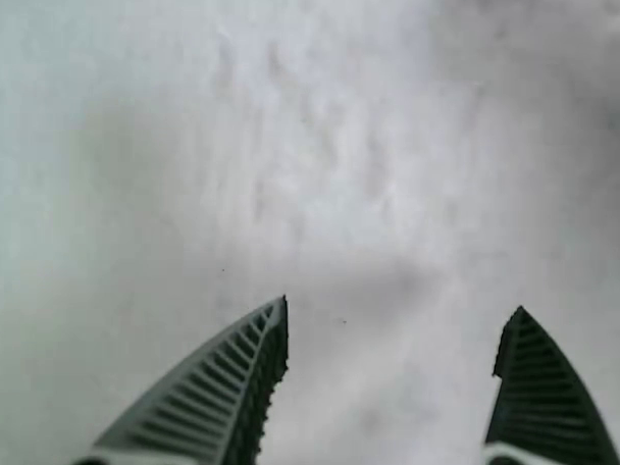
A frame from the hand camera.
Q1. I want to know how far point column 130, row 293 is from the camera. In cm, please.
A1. Looks like 15.9 centimeters.

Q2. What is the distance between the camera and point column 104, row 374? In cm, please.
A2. About 15.9 centimeters from the camera.

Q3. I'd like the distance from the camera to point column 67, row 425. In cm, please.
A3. I'd say 16.0 centimeters.

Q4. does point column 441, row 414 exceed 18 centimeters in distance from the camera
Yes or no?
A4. no

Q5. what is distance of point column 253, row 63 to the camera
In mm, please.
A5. Roughly 156 millimeters from the viewpoint.

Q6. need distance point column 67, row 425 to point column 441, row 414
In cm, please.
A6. Somewhere around 12.4 centimeters.

